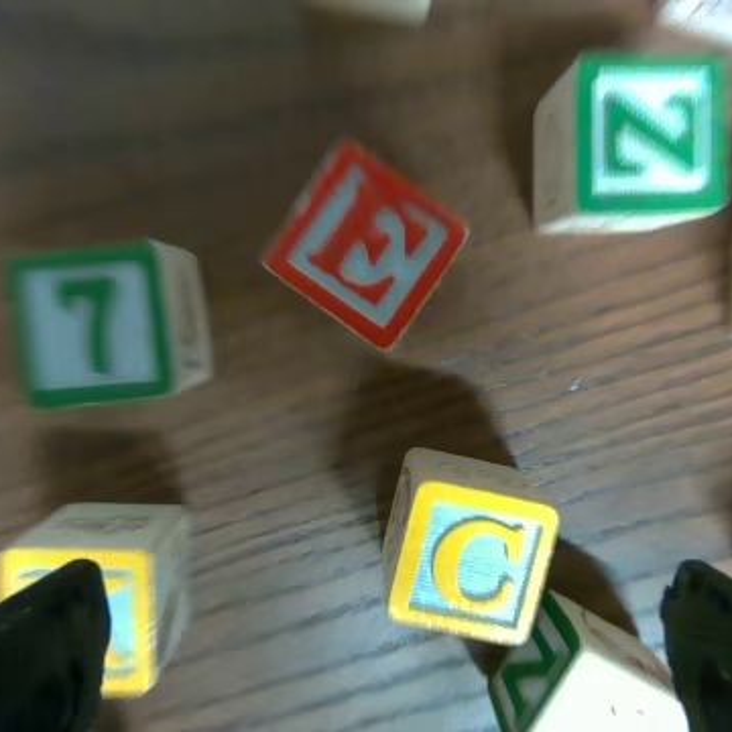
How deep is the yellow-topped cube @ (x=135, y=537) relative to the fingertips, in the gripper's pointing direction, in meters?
Approximately 0.036 m.
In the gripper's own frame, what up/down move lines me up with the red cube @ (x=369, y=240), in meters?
Shift 0.039 m up.
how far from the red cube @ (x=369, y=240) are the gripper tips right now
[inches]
It's 2.5 in.
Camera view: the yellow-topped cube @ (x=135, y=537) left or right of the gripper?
Going by the photo, left.
